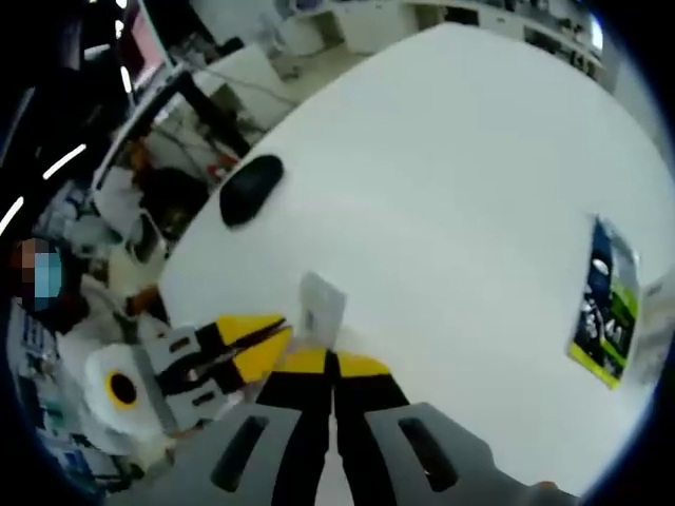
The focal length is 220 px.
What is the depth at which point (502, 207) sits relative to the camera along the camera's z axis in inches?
5.84

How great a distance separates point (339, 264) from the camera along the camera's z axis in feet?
0.584

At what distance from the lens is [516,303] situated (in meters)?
0.120

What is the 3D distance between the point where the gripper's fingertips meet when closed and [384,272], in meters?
0.060

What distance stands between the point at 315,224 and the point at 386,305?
0.095m

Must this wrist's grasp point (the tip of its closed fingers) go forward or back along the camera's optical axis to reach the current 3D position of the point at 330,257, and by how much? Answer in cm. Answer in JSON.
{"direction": "forward", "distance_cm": 5.5}

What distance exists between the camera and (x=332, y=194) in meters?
0.207

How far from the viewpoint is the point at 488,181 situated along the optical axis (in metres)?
0.160

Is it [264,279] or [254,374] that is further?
[264,279]

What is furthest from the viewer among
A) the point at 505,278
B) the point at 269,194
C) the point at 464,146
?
the point at 269,194

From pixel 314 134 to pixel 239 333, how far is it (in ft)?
0.786

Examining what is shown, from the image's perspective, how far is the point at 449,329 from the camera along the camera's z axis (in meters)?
0.132

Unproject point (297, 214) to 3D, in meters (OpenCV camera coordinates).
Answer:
(-0.035, -0.037, 0.211)

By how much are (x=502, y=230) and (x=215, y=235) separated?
29.5 centimetres

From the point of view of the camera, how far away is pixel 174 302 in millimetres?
231

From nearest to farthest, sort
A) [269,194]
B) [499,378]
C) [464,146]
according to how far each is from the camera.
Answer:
1. [499,378]
2. [464,146]
3. [269,194]

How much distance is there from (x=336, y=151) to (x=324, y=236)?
0.105 meters

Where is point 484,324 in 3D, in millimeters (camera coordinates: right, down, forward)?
(104, 50, 125)

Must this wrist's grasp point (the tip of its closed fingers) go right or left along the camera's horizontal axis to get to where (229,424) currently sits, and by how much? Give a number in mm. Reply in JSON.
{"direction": "left", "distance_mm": 42}

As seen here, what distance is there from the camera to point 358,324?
6.11 inches

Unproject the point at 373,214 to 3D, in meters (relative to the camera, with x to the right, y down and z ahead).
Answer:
(0.033, -0.032, 0.185)

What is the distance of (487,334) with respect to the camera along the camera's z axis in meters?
0.121

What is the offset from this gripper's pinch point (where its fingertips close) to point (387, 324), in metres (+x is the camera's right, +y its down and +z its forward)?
(0.026, -0.005, 0.021)

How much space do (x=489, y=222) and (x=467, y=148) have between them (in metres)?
0.088

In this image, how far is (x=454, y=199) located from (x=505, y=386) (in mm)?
154

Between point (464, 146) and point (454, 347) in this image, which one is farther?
point (464, 146)

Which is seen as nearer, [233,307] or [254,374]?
[254,374]
